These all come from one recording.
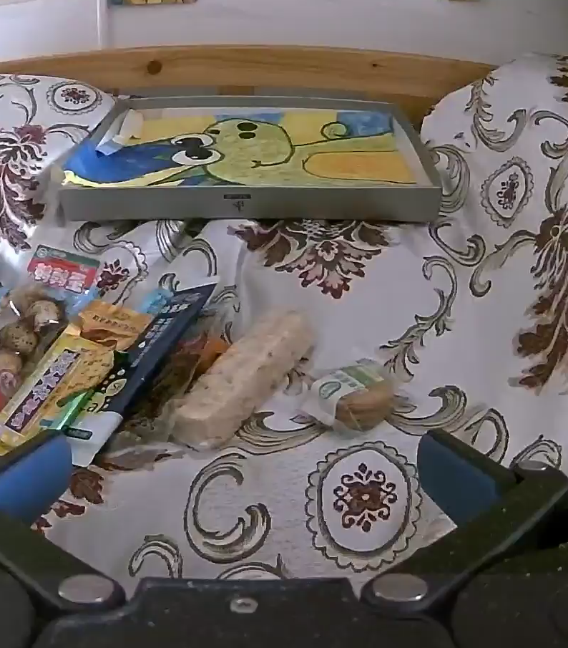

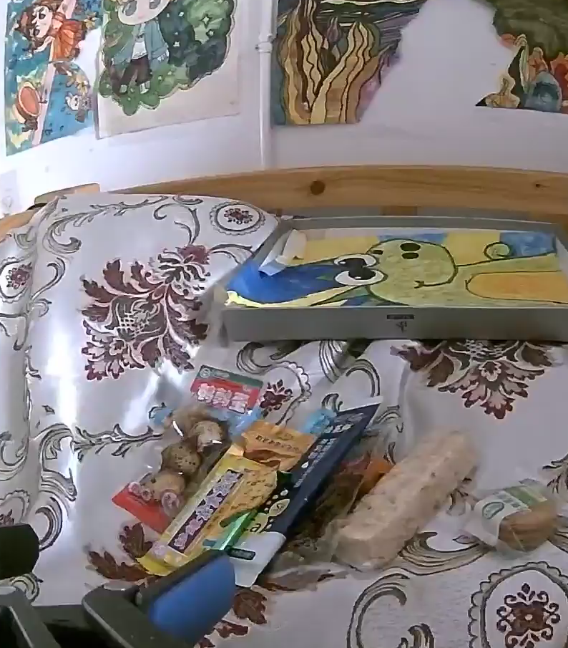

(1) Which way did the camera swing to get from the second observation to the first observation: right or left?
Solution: right
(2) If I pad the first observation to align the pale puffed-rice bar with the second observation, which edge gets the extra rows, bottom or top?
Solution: top
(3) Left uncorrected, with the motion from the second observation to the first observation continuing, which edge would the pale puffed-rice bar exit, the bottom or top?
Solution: top
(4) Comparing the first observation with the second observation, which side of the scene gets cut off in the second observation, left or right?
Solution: right
